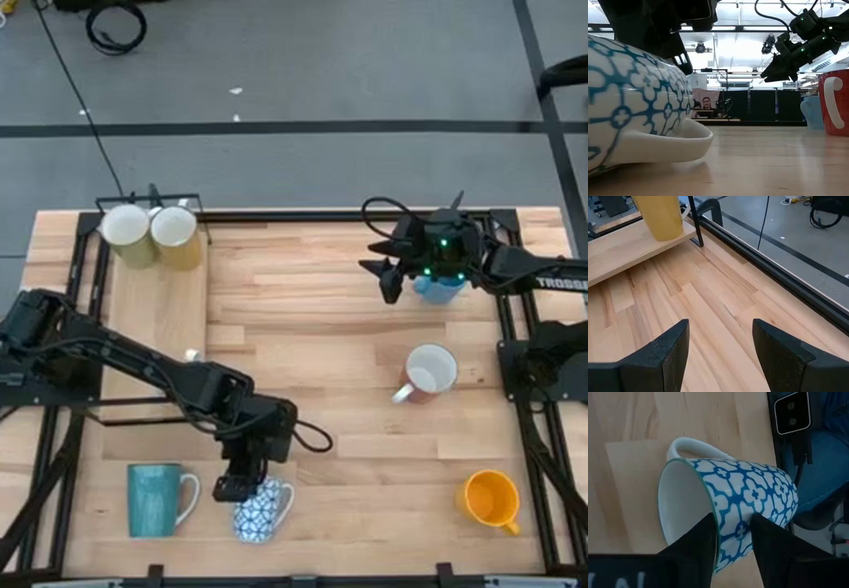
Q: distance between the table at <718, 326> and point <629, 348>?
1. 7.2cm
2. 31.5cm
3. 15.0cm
3
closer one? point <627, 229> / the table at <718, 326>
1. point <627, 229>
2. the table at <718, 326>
2
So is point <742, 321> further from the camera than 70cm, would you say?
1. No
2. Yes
1
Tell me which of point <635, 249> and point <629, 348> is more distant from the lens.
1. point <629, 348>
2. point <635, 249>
2
